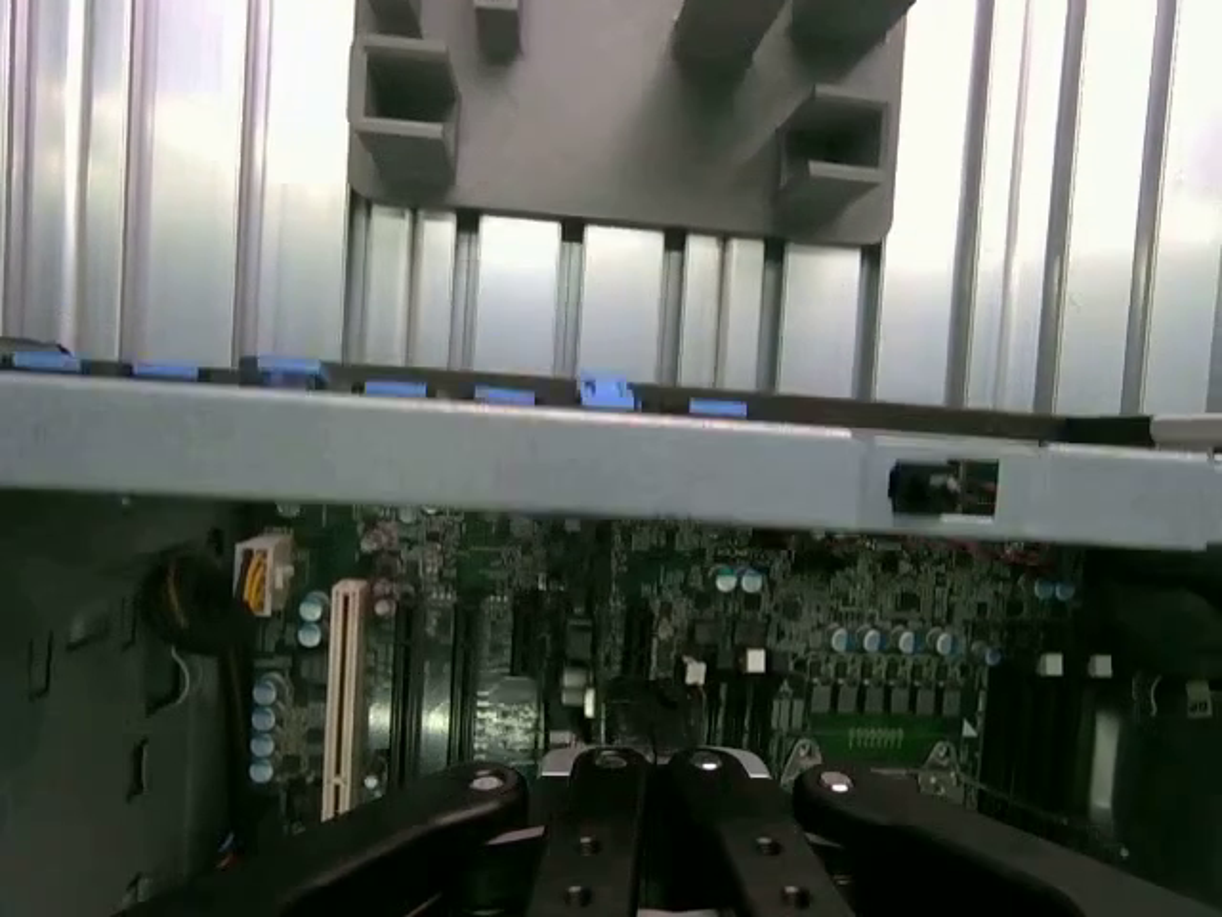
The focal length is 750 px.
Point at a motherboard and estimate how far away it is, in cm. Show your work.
Position in the image: (524, 635)
Edges: (254, 667), (1054, 667)
Span in the image = 1054 - 254 = 800 px
Real span ≈ 28.9 cm
Depth = focal length * real span / span in the image = 750 * 28.9 / 800 = 27.1 cm
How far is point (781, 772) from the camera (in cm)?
28.4
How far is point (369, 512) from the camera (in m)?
0.265
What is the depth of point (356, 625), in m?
0.255
